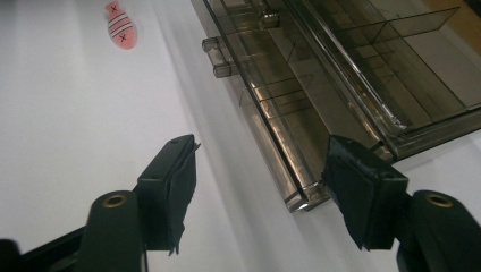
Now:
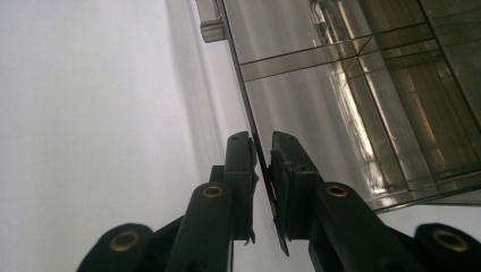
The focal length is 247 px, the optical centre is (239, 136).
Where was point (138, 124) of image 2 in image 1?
[103, 169]
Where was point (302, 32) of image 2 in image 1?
[232, 88]
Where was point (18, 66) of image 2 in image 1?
out of view
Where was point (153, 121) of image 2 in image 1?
[116, 166]
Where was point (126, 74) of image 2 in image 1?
[93, 131]
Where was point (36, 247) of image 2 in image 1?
out of view
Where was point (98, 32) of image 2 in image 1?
[69, 101]
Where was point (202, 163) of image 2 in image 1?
hidden
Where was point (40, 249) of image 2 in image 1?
out of view
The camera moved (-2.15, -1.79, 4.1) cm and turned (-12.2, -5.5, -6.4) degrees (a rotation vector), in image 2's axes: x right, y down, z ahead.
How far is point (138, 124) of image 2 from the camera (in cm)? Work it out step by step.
Match in image 1: (103, 169)
Lens distortion: small
Without the rotation = (103, 169) rotated by (12.2, 5.5, 6.4) degrees = (133, 103)
Parallax in y = 103 − 124 = -21 px
Pixels from centre = 103 − 136 = -33 px
Depth = (focal length × move down − pixels from centre × move ahead) / parallax = (247 × (-1.79) − (-33) × 4.1) / (-21) = (-442.13 − (-135.3)) / (-21) = -306.83 / (-21) = 14.6 cm
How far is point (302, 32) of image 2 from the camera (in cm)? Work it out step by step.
Match in image 1: (232, 88)
Lens distortion: small
Without the rotation = (232, 88) rotated by (12.2, 5.5, 6.4) degrees = (265, 31)
Parallax in x = 265 − 302 = -37 px
Pixels from centre = 265 − 239 = 26 px
Depth = (focal length × move right − pixels from centre × move ahead) / parallax = (247 × (-2.15) − 26 × 4.1) / (-37) = (-531.05 − 106.6) / (-37) = -637.65 / (-37) = 17.2 cm
